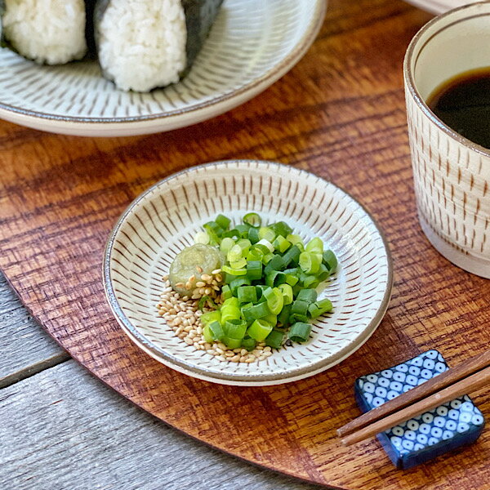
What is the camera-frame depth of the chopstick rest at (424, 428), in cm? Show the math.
Edges: (377, 439), (473, 401)
Real size across the view ≈ 3.5 cm
Apparent size = sqrt((473 - 377)^2 + (439 - 401)^2) = 103 px
Focal length ≈ 1200 px
Distance from the camera = focal length * real size / apparent size = 1200 * 3.5 / 103 = 40.8 cm
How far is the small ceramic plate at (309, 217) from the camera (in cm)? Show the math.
Edges: (103, 273), (391, 273)
Real size across the view ≈ 10.9 cm
Apparent size = 391 - 103 = 288 px
Distance from the camera = focal length * real size / apparent size = 1200 * 10.9 / 288 = 45.4 cm
